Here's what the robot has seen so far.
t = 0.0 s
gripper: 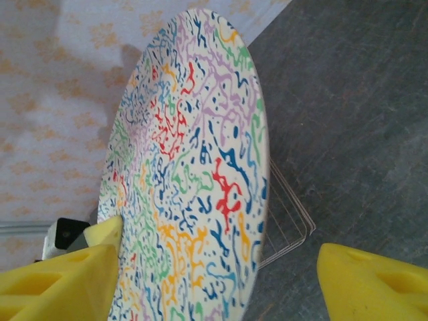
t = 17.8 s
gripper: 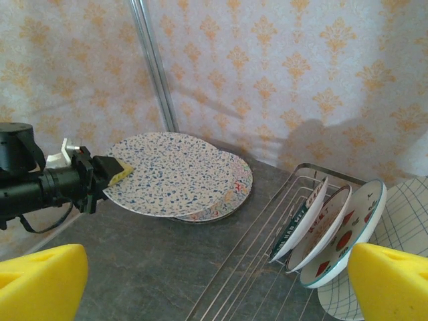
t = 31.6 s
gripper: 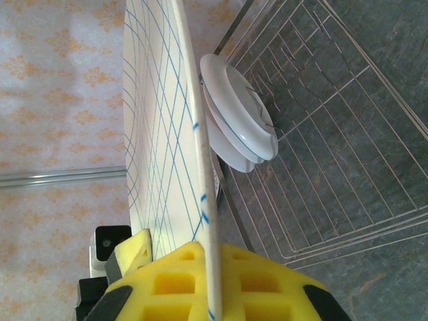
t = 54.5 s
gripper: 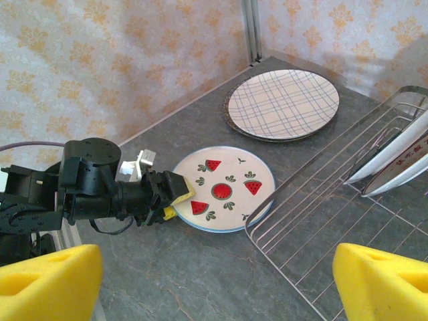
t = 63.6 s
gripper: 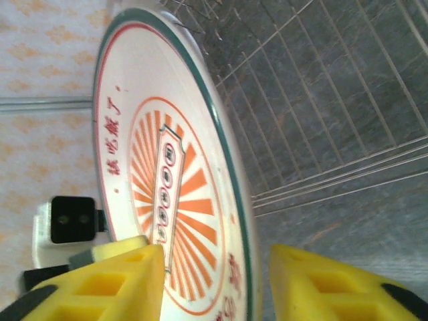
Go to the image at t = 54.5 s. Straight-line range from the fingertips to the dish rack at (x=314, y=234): 38.7 centimeters.
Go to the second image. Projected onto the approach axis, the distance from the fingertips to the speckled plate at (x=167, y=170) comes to 37.3 centimeters.
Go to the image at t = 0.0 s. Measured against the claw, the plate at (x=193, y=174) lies left.
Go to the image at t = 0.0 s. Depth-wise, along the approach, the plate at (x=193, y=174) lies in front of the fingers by 6.7 centimeters.
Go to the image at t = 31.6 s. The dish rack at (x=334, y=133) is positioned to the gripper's right.
